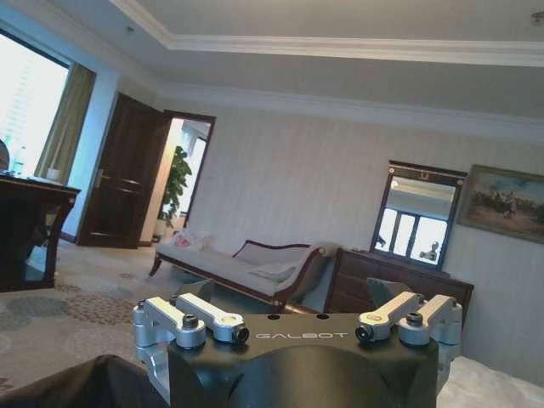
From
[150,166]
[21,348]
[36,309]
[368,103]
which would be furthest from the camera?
[150,166]

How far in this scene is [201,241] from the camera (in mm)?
3901

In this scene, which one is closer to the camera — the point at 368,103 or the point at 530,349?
the point at 530,349

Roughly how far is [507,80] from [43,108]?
17.089 ft

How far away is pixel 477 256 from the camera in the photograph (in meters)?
3.24

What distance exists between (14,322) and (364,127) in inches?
140.32

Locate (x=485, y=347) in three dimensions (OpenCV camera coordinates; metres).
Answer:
(1.981, 1.287, 3.090)

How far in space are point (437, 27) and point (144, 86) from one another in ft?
12.15

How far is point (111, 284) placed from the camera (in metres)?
3.17

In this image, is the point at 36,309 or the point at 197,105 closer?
the point at 36,309

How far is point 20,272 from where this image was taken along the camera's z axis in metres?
2.63

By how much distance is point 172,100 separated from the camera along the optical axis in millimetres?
4926

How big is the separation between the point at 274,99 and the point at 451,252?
8.904ft

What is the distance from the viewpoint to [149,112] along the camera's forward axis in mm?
4684

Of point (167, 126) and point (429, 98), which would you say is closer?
point (429, 98)

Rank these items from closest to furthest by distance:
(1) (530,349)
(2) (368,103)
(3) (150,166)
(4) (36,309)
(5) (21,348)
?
(5) (21,348)
(4) (36,309)
(1) (530,349)
(2) (368,103)
(3) (150,166)

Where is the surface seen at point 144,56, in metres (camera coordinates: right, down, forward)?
(-1.558, -1.861, 4.084)

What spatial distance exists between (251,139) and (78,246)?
251.6 centimetres

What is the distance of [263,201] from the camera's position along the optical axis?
13.620ft

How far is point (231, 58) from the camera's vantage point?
355.6cm

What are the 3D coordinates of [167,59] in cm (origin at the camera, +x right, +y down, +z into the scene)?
(-125.9, -179.3, 402.9)

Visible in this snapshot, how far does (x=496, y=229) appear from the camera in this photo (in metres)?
3.21

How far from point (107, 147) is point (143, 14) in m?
1.69
